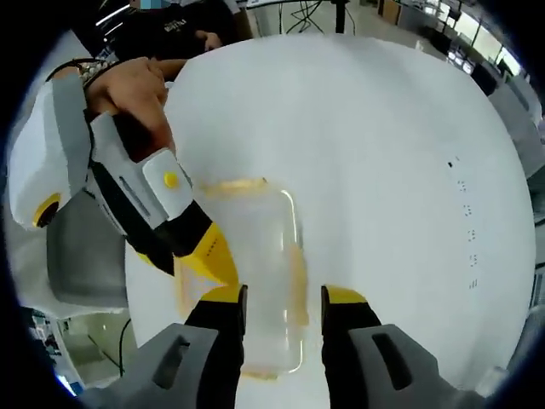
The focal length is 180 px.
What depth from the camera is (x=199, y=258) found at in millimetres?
88

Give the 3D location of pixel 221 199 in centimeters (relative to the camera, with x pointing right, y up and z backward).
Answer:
(-7.6, 1.0, -23.0)

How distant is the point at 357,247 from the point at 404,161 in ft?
0.48

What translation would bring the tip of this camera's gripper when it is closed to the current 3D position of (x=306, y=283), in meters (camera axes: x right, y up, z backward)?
(0.019, -0.030, -0.062)

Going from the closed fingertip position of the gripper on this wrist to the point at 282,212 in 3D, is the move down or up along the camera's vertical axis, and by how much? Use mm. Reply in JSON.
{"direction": "up", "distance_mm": 49}

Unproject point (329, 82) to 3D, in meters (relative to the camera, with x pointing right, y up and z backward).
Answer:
(0.094, 0.233, -0.268)

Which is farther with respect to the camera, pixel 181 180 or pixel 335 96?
pixel 335 96

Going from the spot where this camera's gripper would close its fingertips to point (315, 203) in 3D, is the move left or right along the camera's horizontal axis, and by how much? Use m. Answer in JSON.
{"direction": "right", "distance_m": 0.031}

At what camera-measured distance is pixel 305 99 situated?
0.26 metres

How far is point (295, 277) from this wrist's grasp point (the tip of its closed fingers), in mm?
70

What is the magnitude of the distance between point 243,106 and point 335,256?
0.899ft

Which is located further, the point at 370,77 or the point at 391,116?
the point at 370,77

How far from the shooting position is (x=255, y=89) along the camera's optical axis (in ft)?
0.93

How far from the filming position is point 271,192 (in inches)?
8.80

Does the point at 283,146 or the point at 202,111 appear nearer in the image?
the point at 283,146

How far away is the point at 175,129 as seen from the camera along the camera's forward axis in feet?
0.93

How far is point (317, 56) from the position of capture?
0.30m

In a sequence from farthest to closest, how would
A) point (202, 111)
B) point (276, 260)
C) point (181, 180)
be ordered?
1. point (202, 111)
2. point (276, 260)
3. point (181, 180)

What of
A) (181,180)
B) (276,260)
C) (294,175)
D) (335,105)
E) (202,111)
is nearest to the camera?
(181,180)

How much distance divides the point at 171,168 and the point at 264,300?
0.18 meters

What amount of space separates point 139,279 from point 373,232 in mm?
357

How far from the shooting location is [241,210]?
0.22 meters

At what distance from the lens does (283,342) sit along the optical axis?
0.566ft

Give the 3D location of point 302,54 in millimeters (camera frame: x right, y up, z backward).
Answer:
(54, 355, -307)

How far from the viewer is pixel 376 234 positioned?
19.3 cm

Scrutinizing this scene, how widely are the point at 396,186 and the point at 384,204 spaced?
35 millimetres

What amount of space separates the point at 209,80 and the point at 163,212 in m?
0.40
